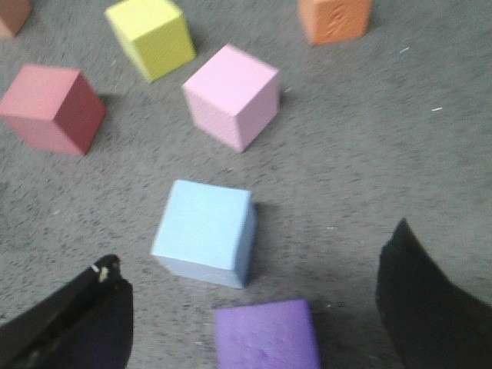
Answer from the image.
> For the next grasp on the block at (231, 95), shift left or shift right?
I'm going with left.
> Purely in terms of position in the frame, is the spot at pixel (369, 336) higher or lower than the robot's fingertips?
In the frame, the spot at pixel (369, 336) appears lower than the robot's fingertips.
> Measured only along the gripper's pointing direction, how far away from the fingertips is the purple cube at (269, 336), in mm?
Close to 84 mm.
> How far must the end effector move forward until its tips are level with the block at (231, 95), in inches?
9.1 in from the fingertips.
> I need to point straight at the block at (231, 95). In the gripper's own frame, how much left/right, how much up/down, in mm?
The in-plane displacement from the gripper axis to the block at (231, 95) amounts to 15 mm left and 21 mm up.
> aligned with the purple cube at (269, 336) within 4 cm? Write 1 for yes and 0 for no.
0
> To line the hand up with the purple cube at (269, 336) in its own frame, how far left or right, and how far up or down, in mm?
The gripper should go 12 mm right and 101 mm down.
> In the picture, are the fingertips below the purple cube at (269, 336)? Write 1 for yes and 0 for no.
0.
